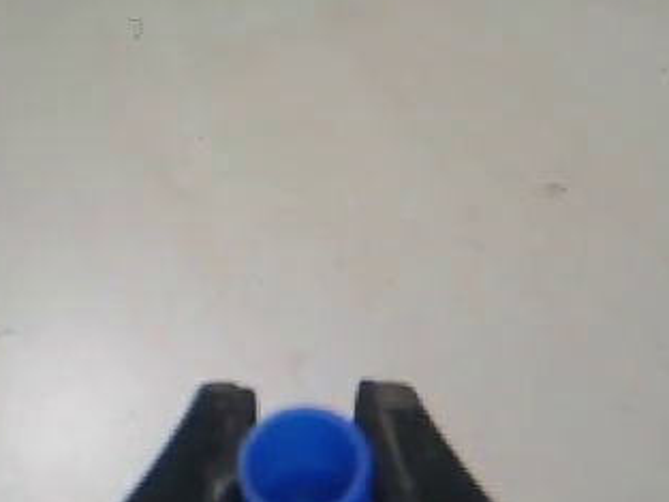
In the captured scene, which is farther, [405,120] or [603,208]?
[405,120]

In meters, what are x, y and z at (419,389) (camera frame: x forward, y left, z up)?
(0.334, -0.027, -0.043)

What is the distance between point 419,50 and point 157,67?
12.0cm

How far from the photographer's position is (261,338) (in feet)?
1.154

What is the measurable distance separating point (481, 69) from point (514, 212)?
9.6 centimetres

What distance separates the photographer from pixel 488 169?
0.412 metres

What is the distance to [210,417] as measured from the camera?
10.6 cm

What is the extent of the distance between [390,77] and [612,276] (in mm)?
144

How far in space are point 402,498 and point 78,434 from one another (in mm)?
251

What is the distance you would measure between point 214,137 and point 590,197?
0.152 meters

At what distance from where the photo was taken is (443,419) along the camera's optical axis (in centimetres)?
32.6

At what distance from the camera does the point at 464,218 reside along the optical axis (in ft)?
1.287

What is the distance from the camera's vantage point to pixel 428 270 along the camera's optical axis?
0.373 meters

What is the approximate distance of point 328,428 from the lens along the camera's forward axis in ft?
0.326

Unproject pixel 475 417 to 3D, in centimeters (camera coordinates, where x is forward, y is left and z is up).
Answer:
(32.7, -4.3, -5.0)

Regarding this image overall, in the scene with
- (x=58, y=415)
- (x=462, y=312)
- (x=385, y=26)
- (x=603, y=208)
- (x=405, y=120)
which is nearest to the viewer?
(x=58, y=415)

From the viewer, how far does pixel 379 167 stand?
416mm

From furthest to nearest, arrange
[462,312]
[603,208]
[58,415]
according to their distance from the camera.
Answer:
[603,208] > [462,312] > [58,415]

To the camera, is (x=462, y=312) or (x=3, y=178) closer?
(x=462, y=312)

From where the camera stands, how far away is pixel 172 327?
357 millimetres

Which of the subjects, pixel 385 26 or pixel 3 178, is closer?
pixel 3 178

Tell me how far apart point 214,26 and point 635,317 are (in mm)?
248

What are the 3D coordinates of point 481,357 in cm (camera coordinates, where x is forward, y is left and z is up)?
(34.4, -4.7, -3.4)
